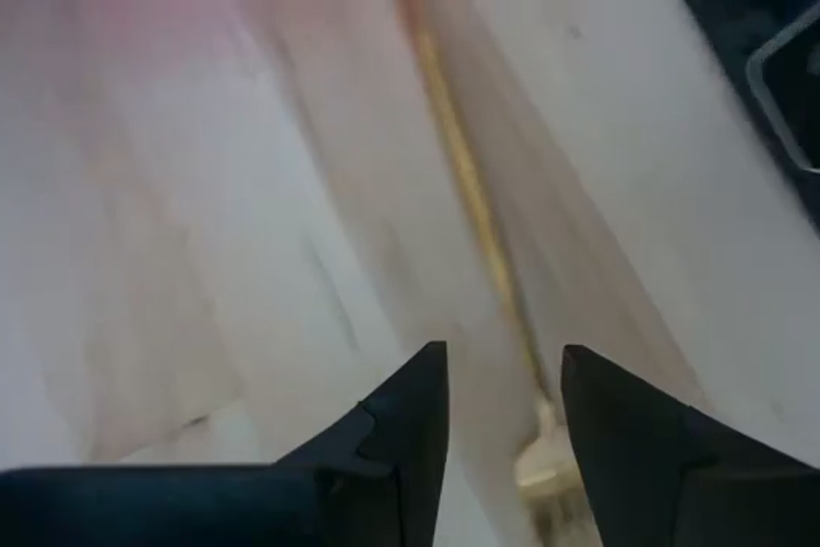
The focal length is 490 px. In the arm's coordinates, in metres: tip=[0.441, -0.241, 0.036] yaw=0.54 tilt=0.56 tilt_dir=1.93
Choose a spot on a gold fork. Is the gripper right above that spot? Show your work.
Gold fork: pixel (474, 199)
Going straight down, the gripper lands at: (483, 368)
Error right in the image ≈ -0.003 m
Error up in the image ≈ 0.052 m
Image right, in the arm's axes = (cos(yaw), sin(yaw)) = (cos(0.54), sin(0.54)) = (0.858, 0.514)
Image up, in the arm's axes = (-sin(yaw), cos(yaw)) = (-0.514, 0.858)
Move = error right * image right + error up * image up = -0.003 * (0.858, 0.514) + 0.052 * (-0.514, 0.858) = (-0.029, 0.043) m
New position = tip + move = (0.441, -0.241) + (-0.029, 0.043) = (0.412, -0.198) m
Length of the move = sqrt((-0.029)^2 + 0.043^2) = 0.052 m
Lined up (within 0.02 m)? 0.052 >= 0.02, so no
